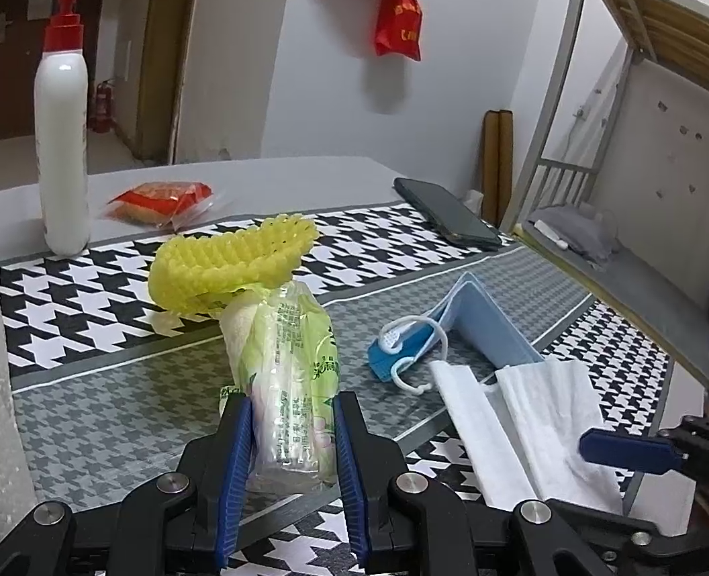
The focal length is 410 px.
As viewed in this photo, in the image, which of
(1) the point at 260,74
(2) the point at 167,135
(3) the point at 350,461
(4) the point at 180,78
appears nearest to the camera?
(3) the point at 350,461

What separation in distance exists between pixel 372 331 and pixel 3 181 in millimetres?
2706

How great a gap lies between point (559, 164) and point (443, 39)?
730mm

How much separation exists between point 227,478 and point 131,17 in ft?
10.959

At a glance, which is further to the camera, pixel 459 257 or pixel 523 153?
pixel 523 153

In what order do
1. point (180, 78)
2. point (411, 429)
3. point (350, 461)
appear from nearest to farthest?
point (350, 461) → point (411, 429) → point (180, 78)

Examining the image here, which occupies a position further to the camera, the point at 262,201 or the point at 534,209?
the point at 534,209

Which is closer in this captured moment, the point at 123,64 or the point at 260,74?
the point at 260,74

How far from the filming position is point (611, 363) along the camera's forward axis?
1.048ft

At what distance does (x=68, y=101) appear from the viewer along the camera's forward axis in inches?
7.55

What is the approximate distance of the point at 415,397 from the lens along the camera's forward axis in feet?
0.743

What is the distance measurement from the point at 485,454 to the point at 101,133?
11.971 ft

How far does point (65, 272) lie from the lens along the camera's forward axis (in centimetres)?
23.0

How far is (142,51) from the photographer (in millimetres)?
2071

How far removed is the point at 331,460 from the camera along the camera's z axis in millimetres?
109

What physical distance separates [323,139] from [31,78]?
285.8 centimetres

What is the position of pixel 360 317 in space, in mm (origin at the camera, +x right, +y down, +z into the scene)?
(4, 20, 277)

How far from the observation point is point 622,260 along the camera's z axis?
1.593 metres

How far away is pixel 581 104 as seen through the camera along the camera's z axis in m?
1.877

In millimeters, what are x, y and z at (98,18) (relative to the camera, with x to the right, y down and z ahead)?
(-2014, -2303, 2403)

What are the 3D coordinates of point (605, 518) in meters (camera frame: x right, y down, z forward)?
(0.102, 0.086, 0.120)

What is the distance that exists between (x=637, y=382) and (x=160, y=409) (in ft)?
1.234

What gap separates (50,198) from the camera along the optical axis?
21.6cm
